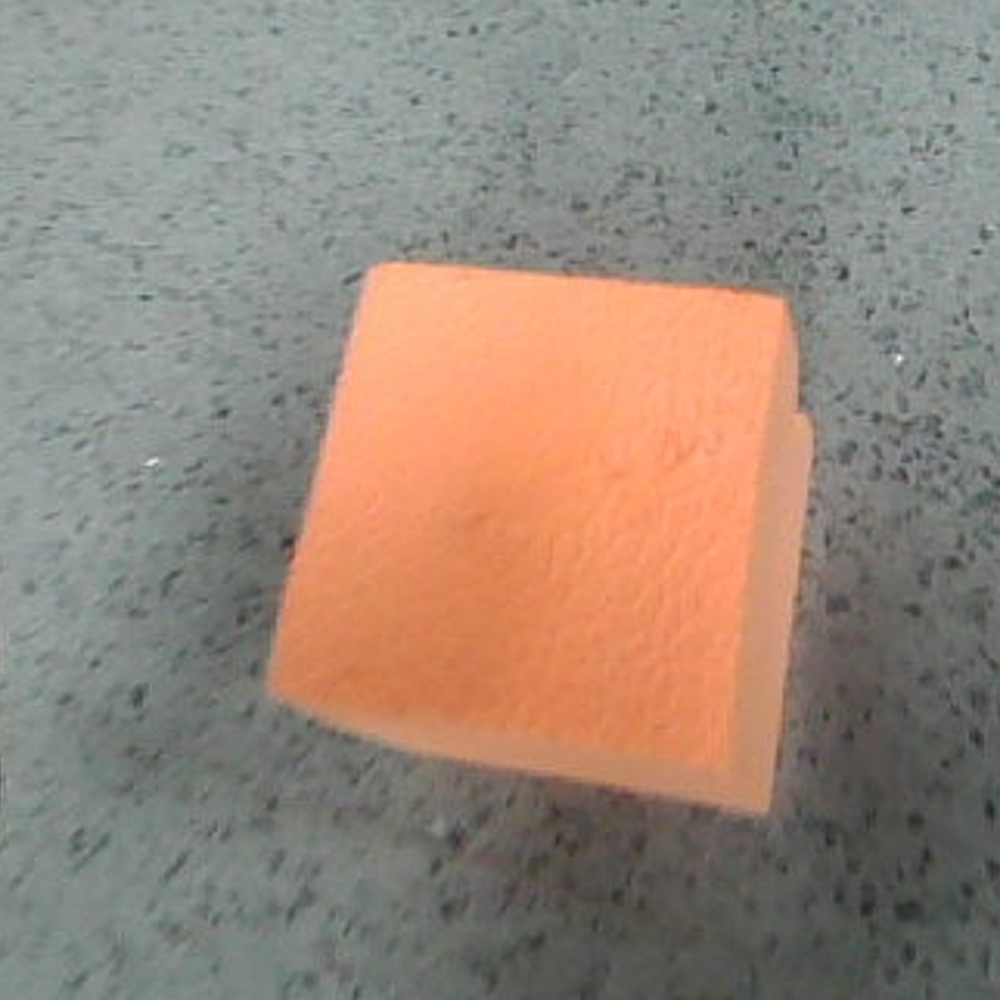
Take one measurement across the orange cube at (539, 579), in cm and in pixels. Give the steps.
True size ≈ 6.4 cm
Edge pixels: (516, 769), (577, 279)
Apparent size = √((577 − 516)² + (769 − 279)²) = 494 px
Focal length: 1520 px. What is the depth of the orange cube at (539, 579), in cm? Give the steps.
Depth = focal length × true size / apparent size = 1520 × 6.4 / 494 = 19.7 cm
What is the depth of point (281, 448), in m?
0.272
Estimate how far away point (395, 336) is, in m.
0.206
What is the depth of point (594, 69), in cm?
28.7
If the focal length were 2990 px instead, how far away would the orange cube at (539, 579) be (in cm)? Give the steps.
Depth = focal length × true size / apparent size = 2990 × 6.4 / 494 = 38.7 cm
